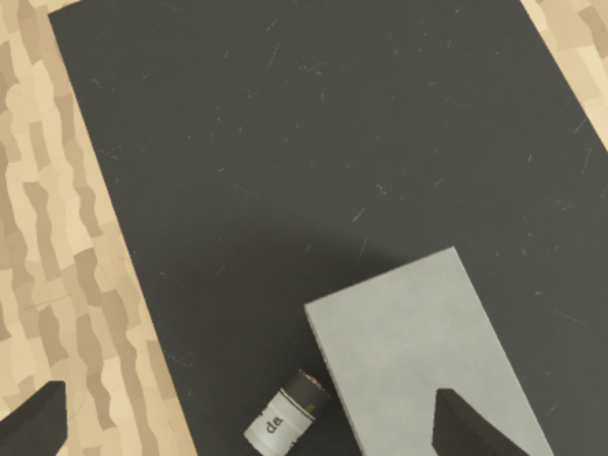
1. Depth difference? the surface at column 175, row 259 vs. the battery at pixel column 288, row 416. Roughly is fine.
The surface at column 175, row 259 is 5 cm farther back.
2. Check: the box at pixel column 393, row 403 nearer than 20 cm to camera?
no
3. Is the surface at column 151, row 159 nearer than 30 cm to the camera or not?
no
4. Quick one: depth of the surface at column 159, row 434? Roughly is fine.
Its depth is about 35 cm.
5. Camera distance of the surface at column 399, row 7? Roughly is fine.
About 42 cm.
6. How far into the scene is the surface at column 553, row 8, counting from the camera? Roughly is fine.
Around 41 cm.
7. At what distance from the camera does the surface at column 499, row 264 appear? Roughly is fine.
37 cm or so.
